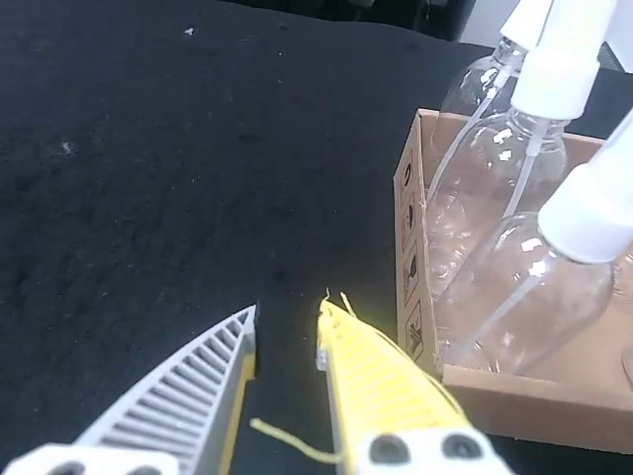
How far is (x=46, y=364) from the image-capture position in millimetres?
197

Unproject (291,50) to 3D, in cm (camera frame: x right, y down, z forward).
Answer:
(-1.1, -15.1, 37.4)

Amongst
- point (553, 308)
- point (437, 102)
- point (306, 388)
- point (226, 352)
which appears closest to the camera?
point (226, 352)

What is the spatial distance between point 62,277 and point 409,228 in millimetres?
175

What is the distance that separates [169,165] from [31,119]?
9.8 centimetres

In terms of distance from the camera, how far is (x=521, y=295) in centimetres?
15.0

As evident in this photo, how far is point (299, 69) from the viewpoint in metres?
0.358

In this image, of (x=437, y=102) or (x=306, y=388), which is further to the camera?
(x=437, y=102)

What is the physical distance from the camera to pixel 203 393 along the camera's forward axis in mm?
89

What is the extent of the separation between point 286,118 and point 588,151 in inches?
7.38

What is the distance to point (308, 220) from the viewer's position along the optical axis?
264 mm

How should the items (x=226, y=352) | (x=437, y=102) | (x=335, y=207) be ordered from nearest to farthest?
(x=226, y=352), (x=335, y=207), (x=437, y=102)

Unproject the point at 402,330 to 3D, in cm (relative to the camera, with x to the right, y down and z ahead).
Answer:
(4.6, 4.6, 21.4)

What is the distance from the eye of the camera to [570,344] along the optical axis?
23.0cm

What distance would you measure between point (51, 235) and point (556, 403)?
24.1 centimetres

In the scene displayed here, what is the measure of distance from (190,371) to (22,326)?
154mm

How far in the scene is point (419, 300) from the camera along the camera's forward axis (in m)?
0.190

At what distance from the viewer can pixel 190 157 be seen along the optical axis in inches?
11.21

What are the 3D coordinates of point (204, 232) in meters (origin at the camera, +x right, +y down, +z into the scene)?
(-0.056, 0.000, 0.250)

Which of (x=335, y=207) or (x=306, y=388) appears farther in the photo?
(x=335, y=207)

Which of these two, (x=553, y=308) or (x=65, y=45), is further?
(x=65, y=45)

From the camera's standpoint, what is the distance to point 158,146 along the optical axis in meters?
0.287

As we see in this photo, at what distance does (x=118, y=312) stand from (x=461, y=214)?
197mm
